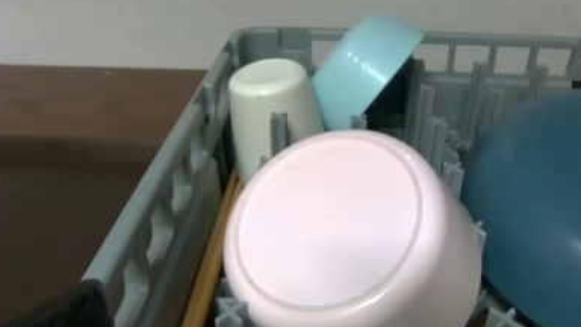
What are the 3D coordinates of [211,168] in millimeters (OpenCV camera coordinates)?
(-52, 3, 338)

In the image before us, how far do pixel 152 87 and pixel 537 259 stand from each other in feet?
1.56

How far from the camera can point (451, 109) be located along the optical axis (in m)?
0.47

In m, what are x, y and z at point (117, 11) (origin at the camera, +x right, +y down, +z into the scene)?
(-0.205, -0.183, 0.604)

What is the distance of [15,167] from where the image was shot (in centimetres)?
45.0

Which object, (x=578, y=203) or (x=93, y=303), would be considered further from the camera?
(x=578, y=203)

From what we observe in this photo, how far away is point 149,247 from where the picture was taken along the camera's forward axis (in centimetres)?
24.8

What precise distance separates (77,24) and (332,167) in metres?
0.52

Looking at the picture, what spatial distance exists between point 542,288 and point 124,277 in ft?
0.66

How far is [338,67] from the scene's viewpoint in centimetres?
38.1

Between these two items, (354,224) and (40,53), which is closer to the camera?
(354,224)

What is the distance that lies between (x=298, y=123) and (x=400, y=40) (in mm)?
108

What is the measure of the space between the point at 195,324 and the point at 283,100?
0.498ft

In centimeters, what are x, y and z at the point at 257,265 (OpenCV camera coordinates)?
(-1.2, 3.9, 19.2)

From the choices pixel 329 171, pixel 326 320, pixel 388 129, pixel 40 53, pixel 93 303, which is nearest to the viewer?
pixel 93 303

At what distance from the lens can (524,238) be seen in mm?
247

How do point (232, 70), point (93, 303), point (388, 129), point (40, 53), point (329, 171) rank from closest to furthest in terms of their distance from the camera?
1. point (93, 303)
2. point (329, 171)
3. point (232, 70)
4. point (388, 129)
5. point (40, 53)

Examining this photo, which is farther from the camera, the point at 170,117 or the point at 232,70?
the point at 170,117

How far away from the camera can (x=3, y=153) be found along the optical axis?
46.8 centimetres

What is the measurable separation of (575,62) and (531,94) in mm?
57

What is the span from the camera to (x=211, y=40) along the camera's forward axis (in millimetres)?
611

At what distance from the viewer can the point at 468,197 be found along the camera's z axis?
293 millimetres

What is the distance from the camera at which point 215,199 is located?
34.5cm
